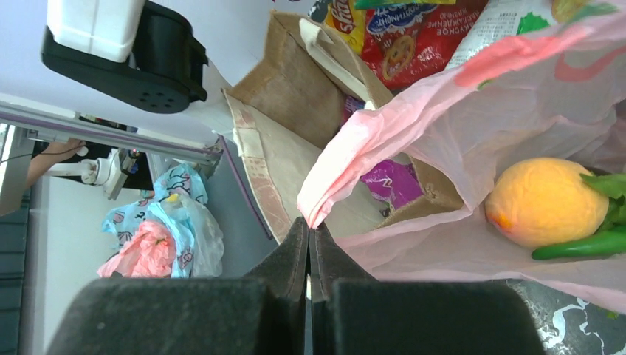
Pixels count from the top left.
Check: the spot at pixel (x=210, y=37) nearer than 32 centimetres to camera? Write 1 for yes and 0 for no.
0
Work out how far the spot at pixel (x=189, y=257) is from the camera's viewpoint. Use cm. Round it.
75 centimetres.
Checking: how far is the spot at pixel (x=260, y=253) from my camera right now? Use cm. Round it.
72 centimetres.
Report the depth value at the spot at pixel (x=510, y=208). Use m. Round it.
0.26 metres.
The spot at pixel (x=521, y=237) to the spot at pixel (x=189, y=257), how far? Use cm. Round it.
69 centimetres.
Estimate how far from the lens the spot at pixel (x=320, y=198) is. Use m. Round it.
0.13 metres.
